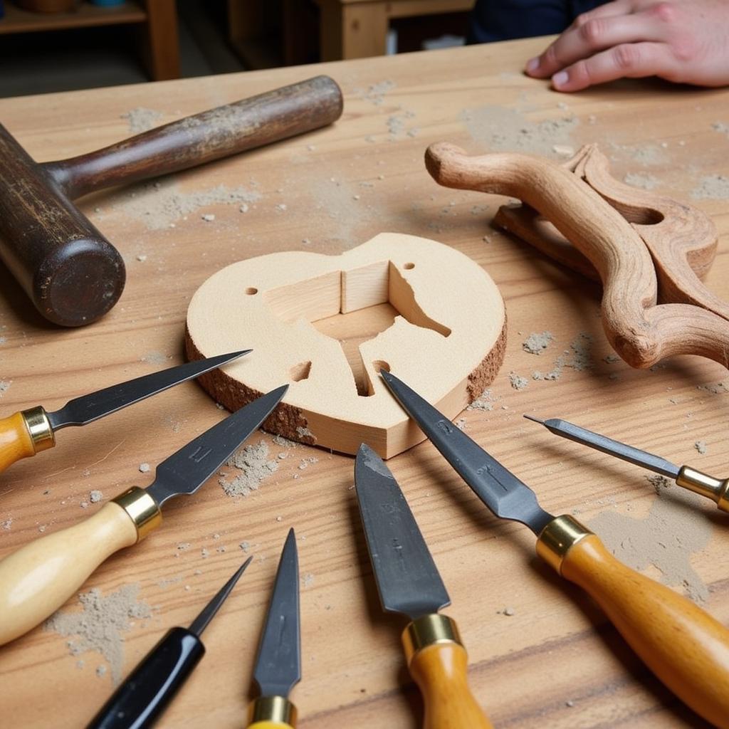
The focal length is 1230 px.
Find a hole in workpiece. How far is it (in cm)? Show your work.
Position in the image: (354, 308)
Opposite edges: (265, 301), (449, 329)
Size in the image = sqrt((449 - 265)^2 + (329 - 301)^2) = 186 px
Real size: about 9.0 cm
Depth = focal length * real size / size in the image = 1230 * 9.0 / 186 = 59.5 cm
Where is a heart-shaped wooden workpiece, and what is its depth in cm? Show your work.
Position in the image: (351, 337)
Opposite edges: (186, 344), (504, 331)
Size in the image = sqrt((504 - 186)^2 + (344 - 331)^2) = 318 px
Real size: about 14.5 cm
Depth = focal length * real size / size in the image = 1230 * 14.5 / 318 = 56.1 cm
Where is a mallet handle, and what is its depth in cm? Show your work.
Position in the image: (204, 137)
Opposite edges: (53, 179), (339, 95)
Size in the image = sqrt((339 - 53)^2 + (179 - 95)^2) = 298 px
Real size: about 16.5 cm
Depth = focal length * real size / size in the image = 1230 * 16.5 / 298 = 68.1 cm
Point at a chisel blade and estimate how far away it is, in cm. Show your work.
Position in the image: (132, 391)
Opposite edges: (50, 421), (249, 349)
Size in the image = sqrt((249 - 50)^2 + (421 - 349)^2) = 212 px
Real size: about 9.0 cm
Depth = focal length * real size / size in the image = 1230 * 9.0 / 212 = 52.2 cm
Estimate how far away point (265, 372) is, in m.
0.539
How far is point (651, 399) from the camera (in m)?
0.559
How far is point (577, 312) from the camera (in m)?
0.607
